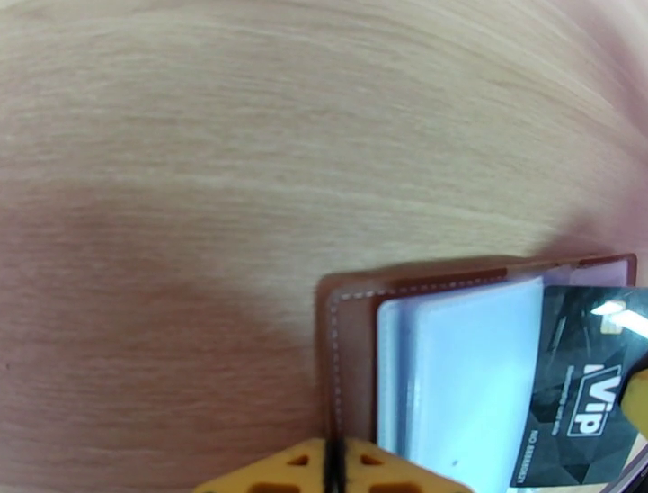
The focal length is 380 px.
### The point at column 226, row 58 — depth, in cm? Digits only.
7.7

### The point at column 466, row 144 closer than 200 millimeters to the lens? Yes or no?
Yes.

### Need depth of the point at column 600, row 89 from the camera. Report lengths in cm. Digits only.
13.3

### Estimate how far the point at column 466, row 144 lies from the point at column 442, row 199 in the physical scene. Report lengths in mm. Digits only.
19

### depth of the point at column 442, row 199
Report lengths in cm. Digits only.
9.9

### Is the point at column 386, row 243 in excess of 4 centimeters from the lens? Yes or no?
Yes.

